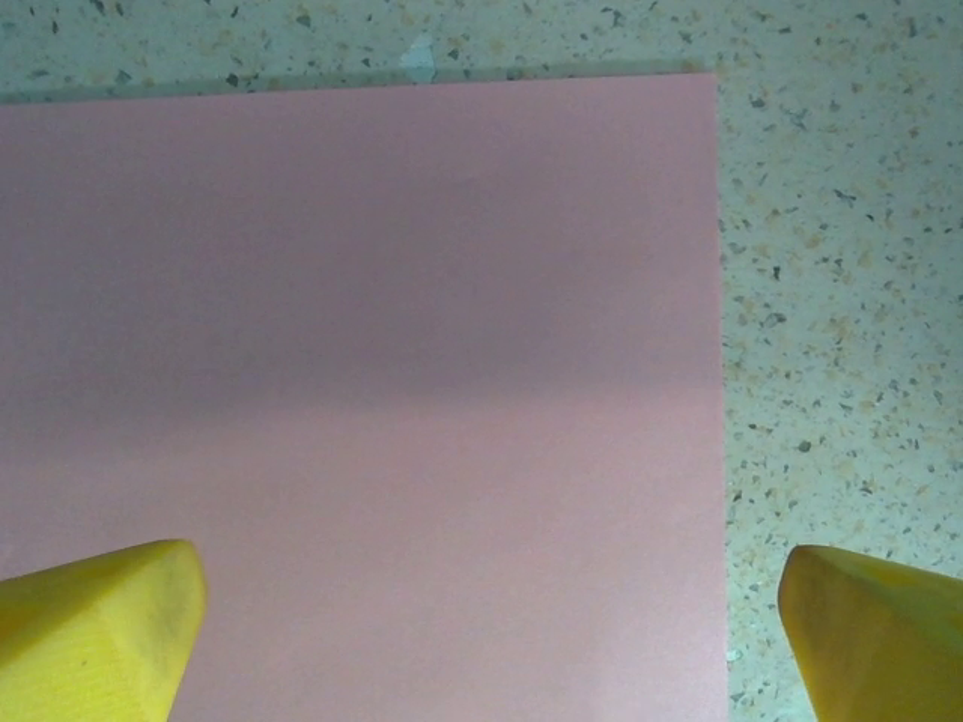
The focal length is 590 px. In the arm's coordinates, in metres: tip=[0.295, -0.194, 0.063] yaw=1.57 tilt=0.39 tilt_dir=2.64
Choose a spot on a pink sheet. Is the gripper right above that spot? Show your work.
Pink sheet: at (379, 345)
Where the gripper would land: (449, 473)
Offset right in the picture ≈ -0.016 m
Offset up in the picture ≈ 0.032 m
Picture right, in the arm's axes = (cos(yaw), sin(yaw)) = (cos(1.57), sin(1.57)) = (0.001, 1.000)
Picture up, in the arm's axes = (-sin(yaw), cos(yaw)) = (-1.000, 0.001)
Move = offset right · picture right + offset up · picture up = -0.016 · (0.001, 1.000) + 0.032 · (-1.000, 0.001) = (-0.032, -0.016) m
Target = tip + move = (0.295, -0.194) + (-0.032, -0.016) = (0.263, -0.210) m
Length of the move = √((-0.032)² + (-0.016)²) = 0.036 m
Lined up (within 0.02 m)? 0.036 ≥ 0.02, so no
